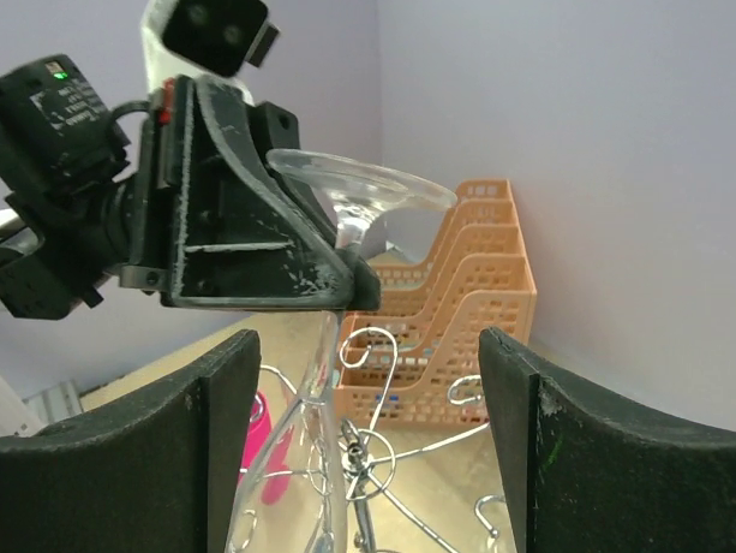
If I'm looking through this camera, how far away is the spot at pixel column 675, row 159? About 59.0 cm
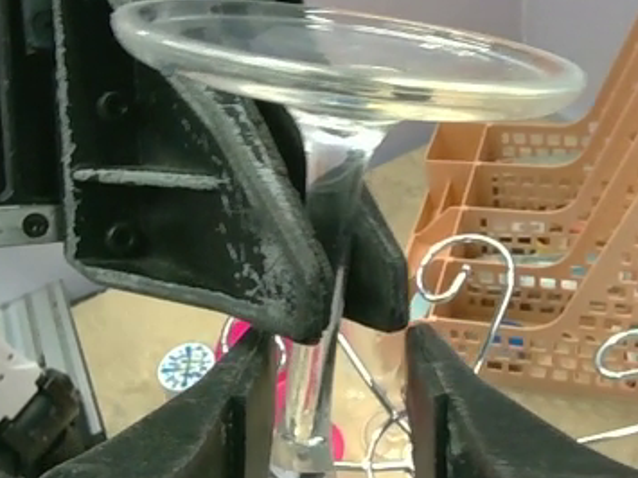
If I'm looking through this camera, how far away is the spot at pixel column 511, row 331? About 63.9 cm
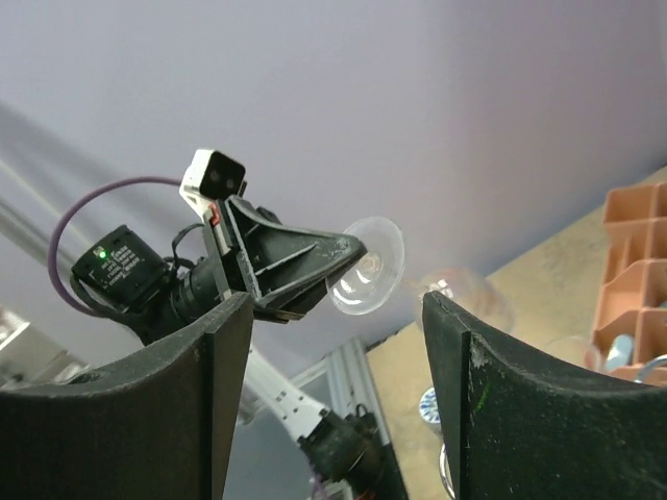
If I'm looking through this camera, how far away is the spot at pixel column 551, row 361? About 8.3 cm
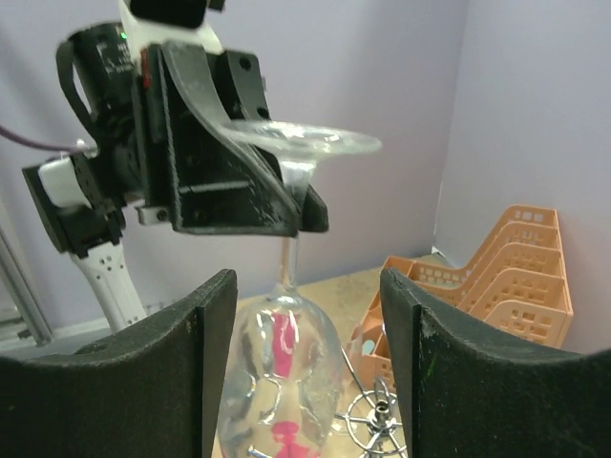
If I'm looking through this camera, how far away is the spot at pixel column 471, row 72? About 85.6 cm
